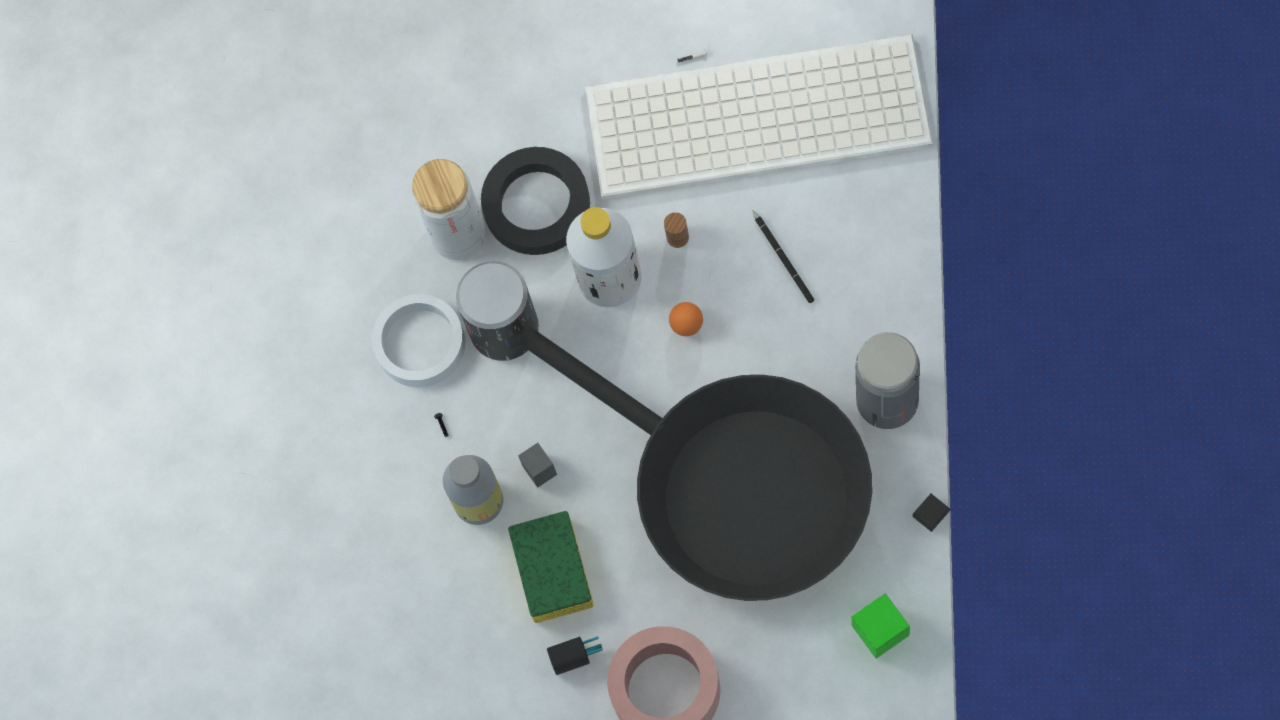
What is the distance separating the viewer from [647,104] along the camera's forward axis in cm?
313.5

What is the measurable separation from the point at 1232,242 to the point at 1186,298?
0.104 m

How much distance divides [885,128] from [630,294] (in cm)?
32.7

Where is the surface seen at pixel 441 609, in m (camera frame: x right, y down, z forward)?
(-0.204, 0.256, 2.988)

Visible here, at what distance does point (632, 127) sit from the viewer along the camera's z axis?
312.5 centimetres

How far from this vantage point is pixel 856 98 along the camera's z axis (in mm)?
3115

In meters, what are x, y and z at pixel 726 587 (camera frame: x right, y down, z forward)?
(0.088, 0.230, 2.947)

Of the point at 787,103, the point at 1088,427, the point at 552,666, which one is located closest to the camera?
the point at 552,666

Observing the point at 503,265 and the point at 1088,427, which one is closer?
the point at 503,265

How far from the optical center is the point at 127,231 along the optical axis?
3152 mm

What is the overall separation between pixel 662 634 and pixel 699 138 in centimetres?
55.4

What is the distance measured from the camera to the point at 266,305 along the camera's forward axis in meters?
3.111

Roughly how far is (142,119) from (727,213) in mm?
655

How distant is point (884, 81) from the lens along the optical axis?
122.78 inches

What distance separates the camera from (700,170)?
310.3 centimetres

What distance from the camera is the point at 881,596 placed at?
2.912 meters

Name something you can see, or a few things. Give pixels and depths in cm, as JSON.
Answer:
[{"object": "block", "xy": [931, 512], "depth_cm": 296.5}, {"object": "cylinder", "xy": [676, 230], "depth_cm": 305.5}]

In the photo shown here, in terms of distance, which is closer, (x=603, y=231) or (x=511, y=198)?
(x=603, y=231)
